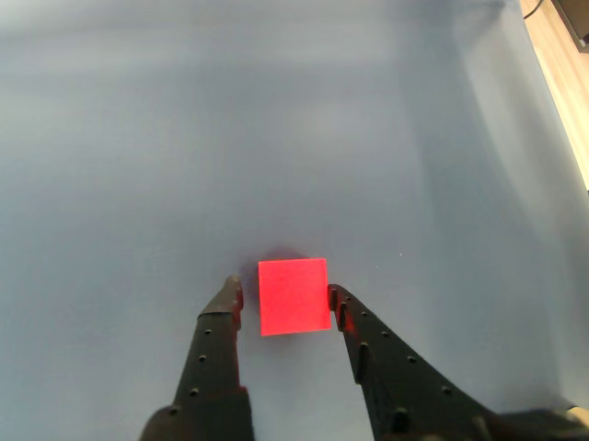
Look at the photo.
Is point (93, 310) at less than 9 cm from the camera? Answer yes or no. No.
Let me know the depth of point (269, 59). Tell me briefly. About 16.8 cm from the camera.
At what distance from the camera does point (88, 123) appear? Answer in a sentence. Its depth is about 15.1 cm.
